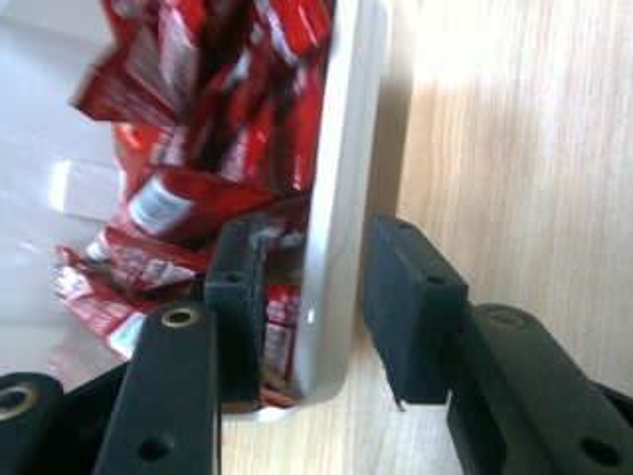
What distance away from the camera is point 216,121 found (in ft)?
0.412

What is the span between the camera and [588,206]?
0.121 meters

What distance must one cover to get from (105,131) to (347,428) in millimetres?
179

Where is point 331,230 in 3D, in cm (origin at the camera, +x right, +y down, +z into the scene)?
(0.3, -0.2, 10.9)

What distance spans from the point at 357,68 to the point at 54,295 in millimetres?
169

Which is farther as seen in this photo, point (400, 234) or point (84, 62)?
point (84, 62)

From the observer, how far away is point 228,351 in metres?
0.077

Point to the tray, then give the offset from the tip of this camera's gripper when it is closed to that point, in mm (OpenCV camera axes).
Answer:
[341,179], offset (7, -22, -3)

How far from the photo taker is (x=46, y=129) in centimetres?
18.9

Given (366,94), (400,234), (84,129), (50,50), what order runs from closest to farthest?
(400,234), (366,94), (50,50), (84,129)

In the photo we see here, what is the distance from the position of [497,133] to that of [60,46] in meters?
0.181

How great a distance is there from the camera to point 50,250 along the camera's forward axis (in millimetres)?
191

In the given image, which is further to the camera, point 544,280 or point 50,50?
point 50,50

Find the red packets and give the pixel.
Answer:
[184, 198]

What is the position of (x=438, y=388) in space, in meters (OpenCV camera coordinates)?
(0.022, 0.028, 0.080)

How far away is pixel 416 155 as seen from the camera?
15.8 centimetres

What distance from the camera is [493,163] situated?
13.9cm

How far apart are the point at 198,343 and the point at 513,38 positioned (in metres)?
0.132

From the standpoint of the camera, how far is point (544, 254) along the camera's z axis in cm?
12.7
